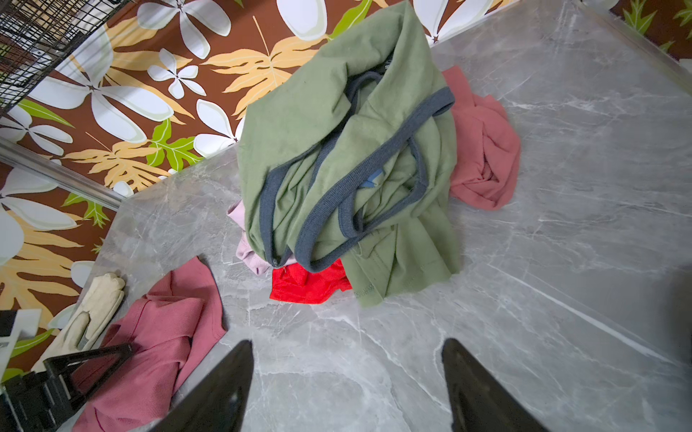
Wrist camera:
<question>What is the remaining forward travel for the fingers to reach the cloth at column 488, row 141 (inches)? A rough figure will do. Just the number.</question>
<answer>9</answer>
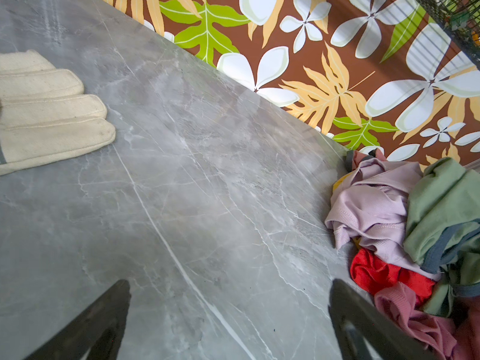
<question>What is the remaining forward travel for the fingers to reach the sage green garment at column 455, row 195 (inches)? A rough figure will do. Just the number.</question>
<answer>7</answer>
